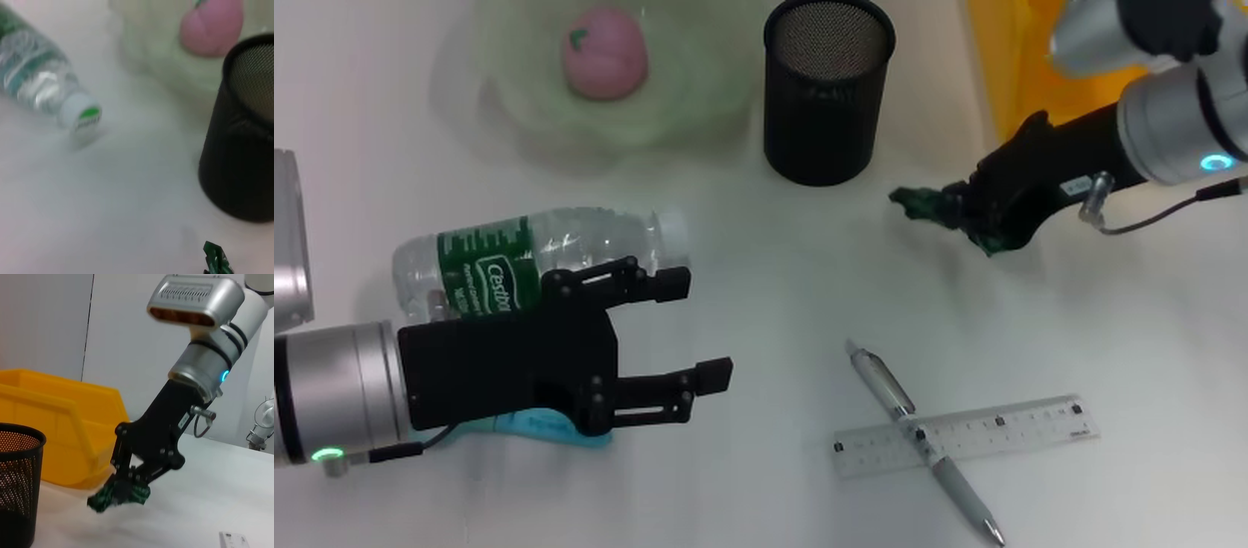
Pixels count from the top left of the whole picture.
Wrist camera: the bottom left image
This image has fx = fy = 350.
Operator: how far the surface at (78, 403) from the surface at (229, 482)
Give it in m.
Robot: 0.274 m
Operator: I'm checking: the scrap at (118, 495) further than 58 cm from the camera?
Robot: no
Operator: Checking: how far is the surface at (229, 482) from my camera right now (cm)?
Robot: 55.9 cm
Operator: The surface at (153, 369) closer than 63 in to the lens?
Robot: yes
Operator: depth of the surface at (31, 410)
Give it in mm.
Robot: 442 mm
